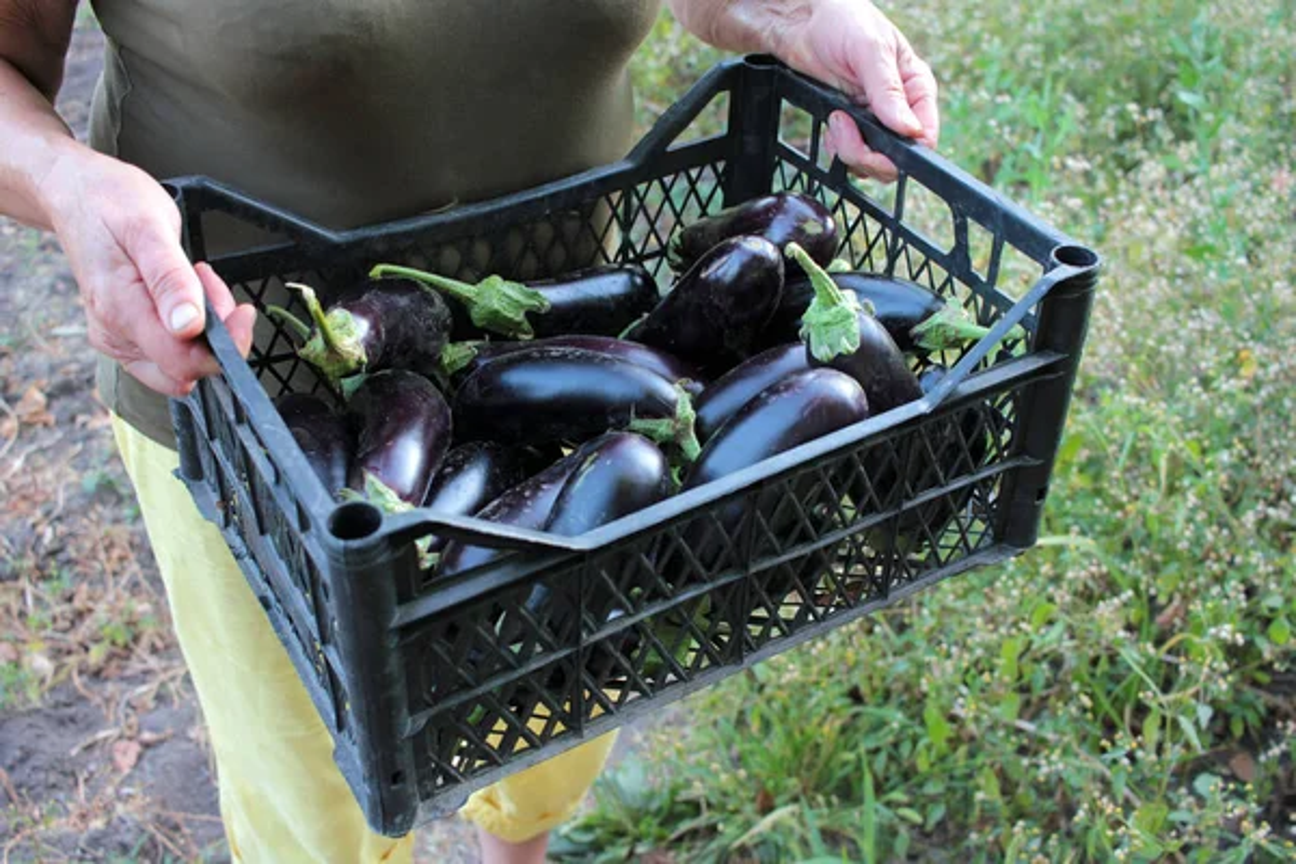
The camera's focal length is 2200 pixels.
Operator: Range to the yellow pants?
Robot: 1.50m
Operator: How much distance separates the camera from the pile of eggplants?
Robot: 1.27m
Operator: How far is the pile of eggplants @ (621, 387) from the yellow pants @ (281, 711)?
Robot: 0.39m
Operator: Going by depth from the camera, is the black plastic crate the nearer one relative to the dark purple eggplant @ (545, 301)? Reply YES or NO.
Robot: YES
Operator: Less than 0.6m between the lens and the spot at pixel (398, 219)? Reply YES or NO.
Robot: NO
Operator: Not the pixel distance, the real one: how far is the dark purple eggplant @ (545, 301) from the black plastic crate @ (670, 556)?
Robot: 0.27m
